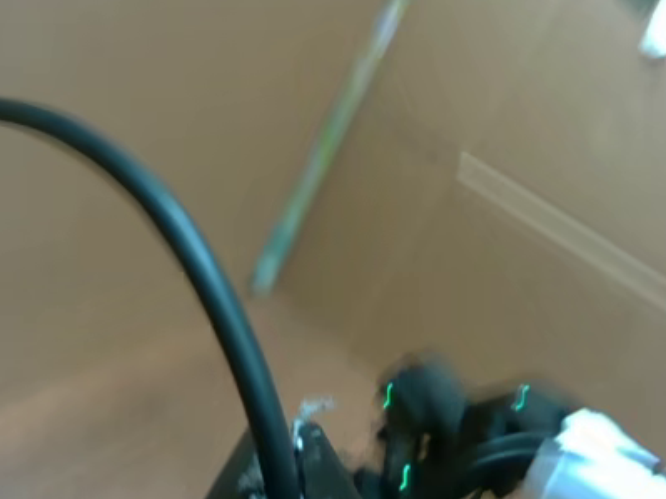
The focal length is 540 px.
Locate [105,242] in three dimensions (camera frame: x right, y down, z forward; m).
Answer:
(-0.300, -0.009, 0.695)

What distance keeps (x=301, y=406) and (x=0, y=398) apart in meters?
0.470

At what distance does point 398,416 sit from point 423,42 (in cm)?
63.8

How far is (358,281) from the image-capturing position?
3.498ft

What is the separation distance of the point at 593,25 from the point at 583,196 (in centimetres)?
23.9

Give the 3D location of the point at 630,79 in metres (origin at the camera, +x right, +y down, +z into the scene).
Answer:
(0.407, -0.234, 0.774)

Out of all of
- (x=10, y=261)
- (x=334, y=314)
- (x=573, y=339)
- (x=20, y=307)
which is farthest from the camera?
(x=334, y=314)

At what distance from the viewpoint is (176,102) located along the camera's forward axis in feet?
2.114

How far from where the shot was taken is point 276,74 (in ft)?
2.533

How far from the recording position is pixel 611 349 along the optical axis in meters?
0.860

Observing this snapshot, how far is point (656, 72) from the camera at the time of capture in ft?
2.485

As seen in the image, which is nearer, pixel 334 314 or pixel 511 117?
pixel 511 117

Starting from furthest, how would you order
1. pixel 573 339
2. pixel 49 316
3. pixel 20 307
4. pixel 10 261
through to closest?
pixel 573 339 → pixel 49 316 → pixel 20 307 → pixel 10 261

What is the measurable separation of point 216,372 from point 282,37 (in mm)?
549

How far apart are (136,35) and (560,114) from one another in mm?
606

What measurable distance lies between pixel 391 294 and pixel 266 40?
52.2 centimetres

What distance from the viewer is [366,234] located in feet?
3.386

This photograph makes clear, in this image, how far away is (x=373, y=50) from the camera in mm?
945

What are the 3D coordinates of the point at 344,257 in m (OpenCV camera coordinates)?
(0.021, 0.017, 1.068)

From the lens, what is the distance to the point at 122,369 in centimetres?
83.5

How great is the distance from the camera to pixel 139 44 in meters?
0.552

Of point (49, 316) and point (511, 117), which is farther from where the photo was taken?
point (511, 117)

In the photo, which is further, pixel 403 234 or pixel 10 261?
pixel 403 234
